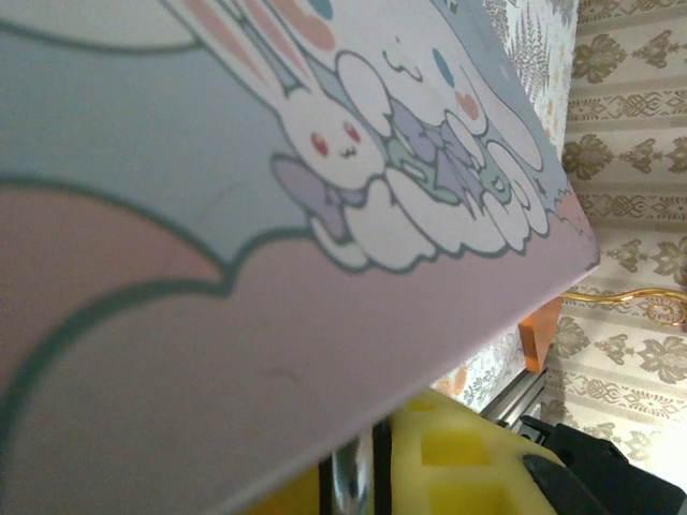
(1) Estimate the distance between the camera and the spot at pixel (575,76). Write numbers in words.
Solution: Sixty-two centimetres.
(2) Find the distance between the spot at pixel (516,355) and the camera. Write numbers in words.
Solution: Fifty-four centimetres.
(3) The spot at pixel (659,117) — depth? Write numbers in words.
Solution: Fifty-seven centimetres.
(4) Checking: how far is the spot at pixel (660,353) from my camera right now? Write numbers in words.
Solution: Fifty-nine centimetres.
